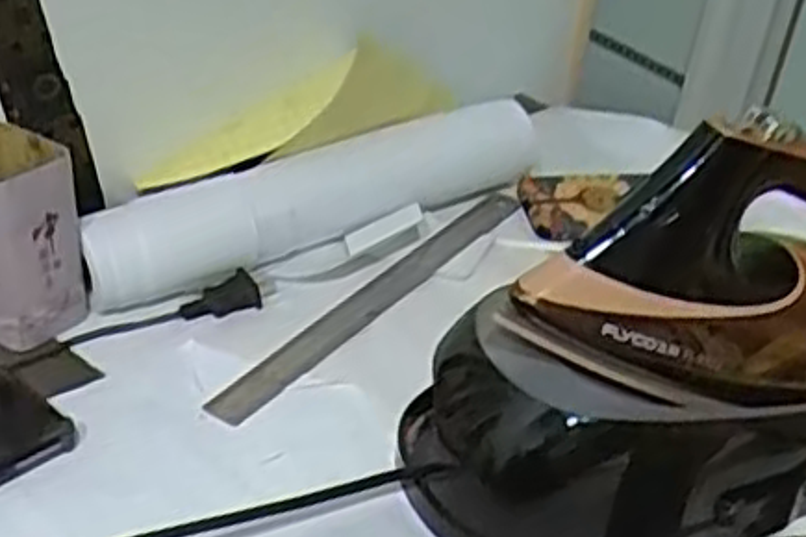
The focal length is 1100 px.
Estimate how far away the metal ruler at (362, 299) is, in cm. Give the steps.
Endpoints: (215, 419), (512, 196)
True size ≈ 24.8 cm
Size in pixels = sqrt((512 - 215)^2 + (419 - 196)^2) = 371 px
Depth = focal length * true size / size in pixels = 1100 * 24.8 / 371 = 73.5 cm
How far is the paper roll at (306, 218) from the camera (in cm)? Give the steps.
Endpoints: (87, 267), (536, 137)
True size ≈ 32.3 cm
Size in pixels = sqrt((536 - 87)^2 + (267 - 137)^2) = 467 px
Depth = focal length * true size / size in pixels = 1100 * 32.3 / 467 = 76.1 cm
